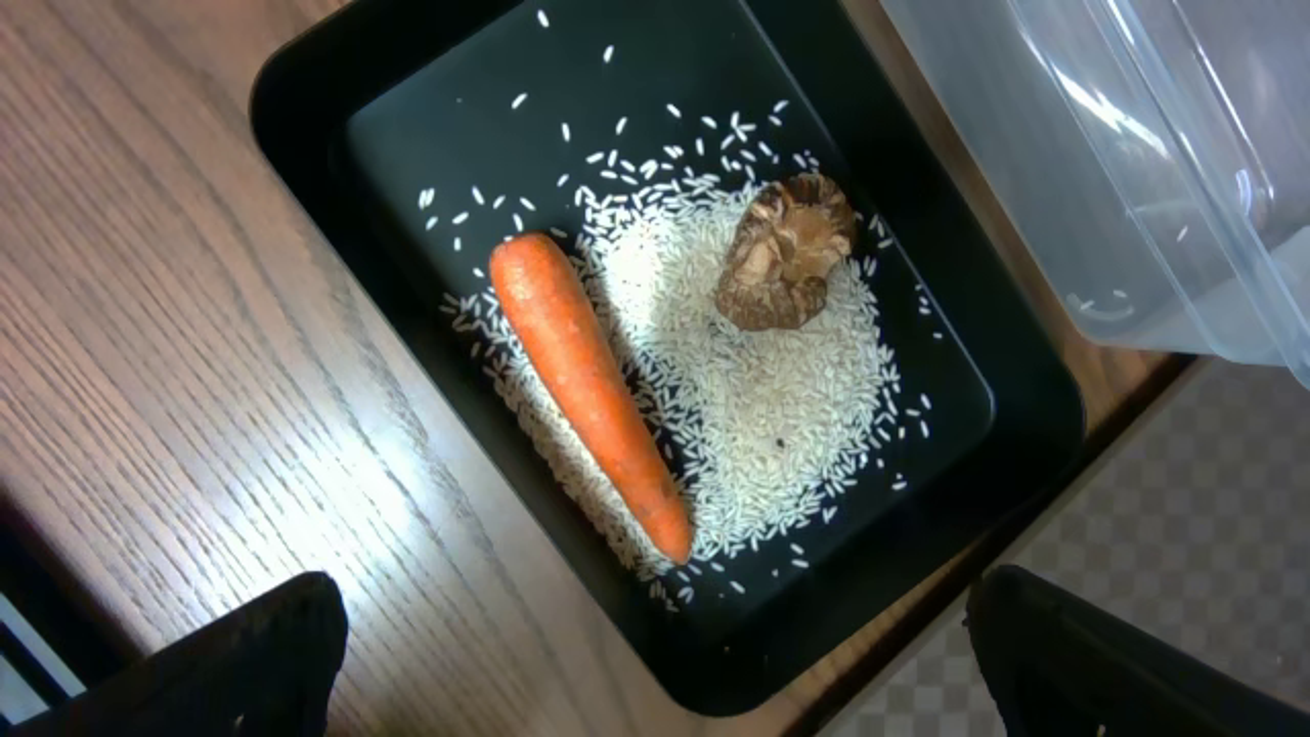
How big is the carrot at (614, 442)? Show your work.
Physical size: about 13.2 cm
Edge pixels: (514, 241), (672, 557)
Size in the image = sqrt((672 - 514)^2 + (557 - 241)^2) = 353 px
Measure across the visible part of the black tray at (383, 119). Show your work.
Physical size: about 19.5 cm
Edge pixels: (464, 418), (894, 98)
Size in the image = sqrt((894 - 464)^2 + (418 - 98)^2) = 536 px
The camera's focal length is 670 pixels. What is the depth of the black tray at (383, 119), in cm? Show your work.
Distance from the camera = focal length * physical size / size in the image = 670 * 19.5 / 536 = 24.4 cm
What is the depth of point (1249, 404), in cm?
29.6
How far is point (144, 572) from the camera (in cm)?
24.8
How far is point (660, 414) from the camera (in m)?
0.263
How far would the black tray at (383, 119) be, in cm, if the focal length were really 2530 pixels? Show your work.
Distance from the camera = focal length * physical size / size in the image = 2530 * 19.5 / 536 = 92.0 cm
